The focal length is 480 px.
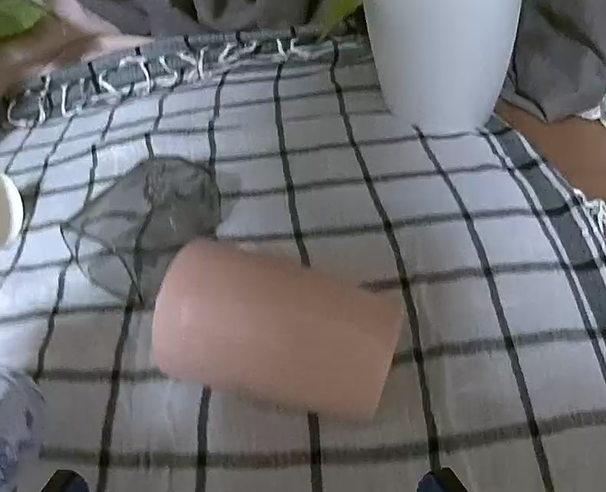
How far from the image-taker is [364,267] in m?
0.301

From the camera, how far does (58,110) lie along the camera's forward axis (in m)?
0.531

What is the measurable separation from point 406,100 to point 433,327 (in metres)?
0.234

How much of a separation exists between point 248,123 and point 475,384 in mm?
317

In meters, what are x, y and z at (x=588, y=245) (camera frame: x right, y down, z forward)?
(0.206, -0.011, 0.299)

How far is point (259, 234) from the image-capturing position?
1.085ft

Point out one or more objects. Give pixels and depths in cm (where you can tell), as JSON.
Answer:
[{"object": "potted plant", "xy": [446, 34], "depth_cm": 34.0}, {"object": "pink cup", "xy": [276, 330], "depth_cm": 20.0}, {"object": "smoky glass", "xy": [145, 218]}]

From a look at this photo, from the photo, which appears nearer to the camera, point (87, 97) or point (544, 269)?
point (544, 269)

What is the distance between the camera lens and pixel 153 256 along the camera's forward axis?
0.925 ft

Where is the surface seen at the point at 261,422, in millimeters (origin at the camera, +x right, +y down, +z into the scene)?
(-21, 90, 229)

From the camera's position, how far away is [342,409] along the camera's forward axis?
0.204m

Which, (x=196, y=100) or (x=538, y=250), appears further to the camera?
(x=196, y=100)

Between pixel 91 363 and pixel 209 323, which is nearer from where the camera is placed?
pixel 209 323

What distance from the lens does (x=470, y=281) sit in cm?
28.6

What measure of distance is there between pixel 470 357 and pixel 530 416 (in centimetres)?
4.8

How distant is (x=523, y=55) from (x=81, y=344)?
0.491m

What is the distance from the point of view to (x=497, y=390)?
0.760 feet

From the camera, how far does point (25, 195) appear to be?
1.354ft
